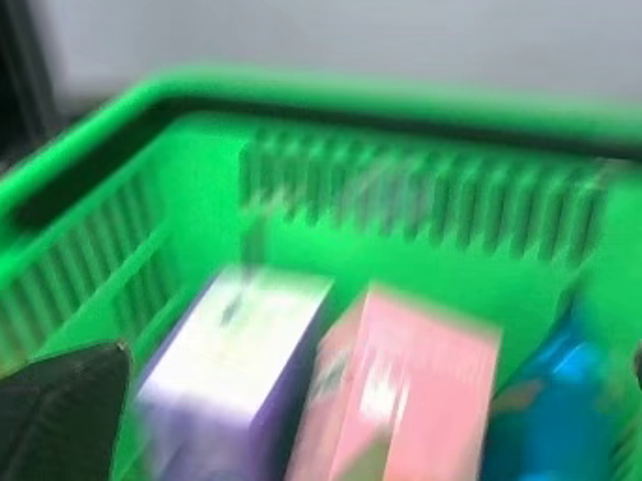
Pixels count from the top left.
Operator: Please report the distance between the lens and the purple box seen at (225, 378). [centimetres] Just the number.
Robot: 28.4
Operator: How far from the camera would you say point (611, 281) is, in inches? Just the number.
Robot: 12.0
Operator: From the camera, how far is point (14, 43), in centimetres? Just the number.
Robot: 94.5
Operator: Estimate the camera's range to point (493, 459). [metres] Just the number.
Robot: 0.255
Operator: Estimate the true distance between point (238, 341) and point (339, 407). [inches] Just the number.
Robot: 2.9
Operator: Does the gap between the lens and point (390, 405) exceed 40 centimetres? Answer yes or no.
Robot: no
